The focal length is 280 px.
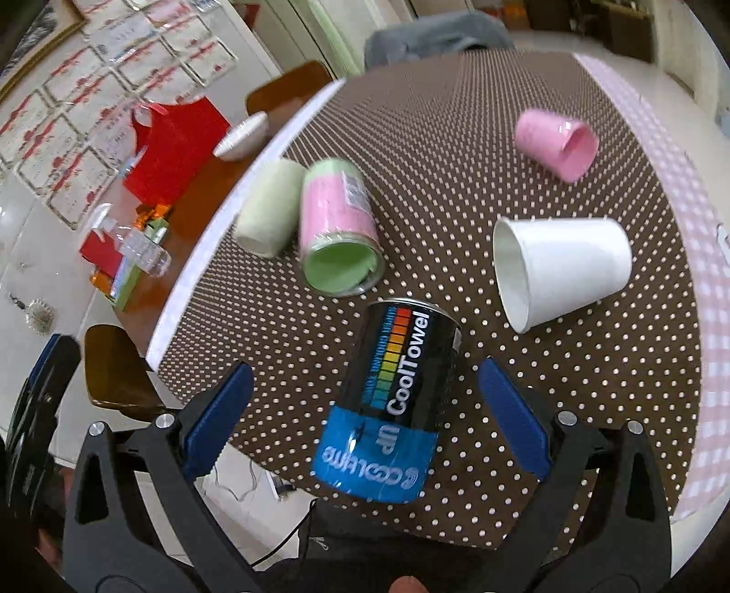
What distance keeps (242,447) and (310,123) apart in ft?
1.939

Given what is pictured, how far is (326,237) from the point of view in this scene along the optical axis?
0.680 feet

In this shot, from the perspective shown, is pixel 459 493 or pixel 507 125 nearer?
pixel 459 493

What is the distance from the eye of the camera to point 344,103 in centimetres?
52.7

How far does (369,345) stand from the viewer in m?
0.150

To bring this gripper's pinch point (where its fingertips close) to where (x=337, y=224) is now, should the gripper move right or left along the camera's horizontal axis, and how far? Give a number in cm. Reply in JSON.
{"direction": "left", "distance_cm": 2.3}

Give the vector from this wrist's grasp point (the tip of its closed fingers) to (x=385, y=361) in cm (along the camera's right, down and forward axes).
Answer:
(0.9, 0.5, 1.1)

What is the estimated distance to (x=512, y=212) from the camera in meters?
0.225

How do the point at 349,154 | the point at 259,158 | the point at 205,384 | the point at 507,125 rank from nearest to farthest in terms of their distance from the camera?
the point at 205,384
the point at 507,125
the point at 349,154
the point at 259,158

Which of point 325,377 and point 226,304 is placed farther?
point 226,304

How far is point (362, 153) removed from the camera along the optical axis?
0.371 meters

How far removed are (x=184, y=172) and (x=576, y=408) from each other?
105.8 cm

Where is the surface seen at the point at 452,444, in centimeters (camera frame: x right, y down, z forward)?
(5.6, 10.7, 15.6)

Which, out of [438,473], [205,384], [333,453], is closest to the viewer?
[333,453]

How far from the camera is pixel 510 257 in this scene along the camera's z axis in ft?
0.611

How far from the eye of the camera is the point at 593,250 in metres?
0.126

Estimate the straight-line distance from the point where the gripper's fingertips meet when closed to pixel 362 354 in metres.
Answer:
0.021

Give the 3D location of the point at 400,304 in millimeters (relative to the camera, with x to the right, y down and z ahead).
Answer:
(19, 13, 154)

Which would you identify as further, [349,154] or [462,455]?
[349,154]

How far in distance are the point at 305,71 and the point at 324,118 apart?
19.85 inches

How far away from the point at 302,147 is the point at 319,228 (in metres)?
0.337

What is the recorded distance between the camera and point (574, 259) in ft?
0.416

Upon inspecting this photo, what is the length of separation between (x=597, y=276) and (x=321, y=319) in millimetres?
219

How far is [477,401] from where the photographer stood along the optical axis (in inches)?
6.48

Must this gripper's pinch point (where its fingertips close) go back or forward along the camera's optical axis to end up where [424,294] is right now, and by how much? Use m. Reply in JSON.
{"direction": "forward", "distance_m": 0.094}

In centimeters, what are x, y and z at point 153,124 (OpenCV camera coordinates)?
(-67.1, -49.3, 59.2)

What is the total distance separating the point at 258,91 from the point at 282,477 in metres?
1.238
